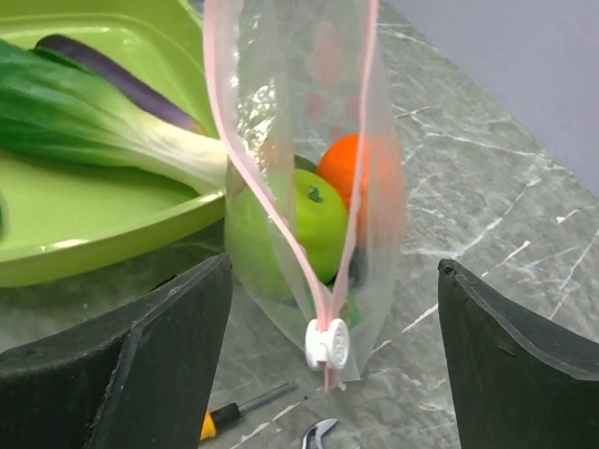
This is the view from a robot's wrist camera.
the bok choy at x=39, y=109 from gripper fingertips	0.351m.
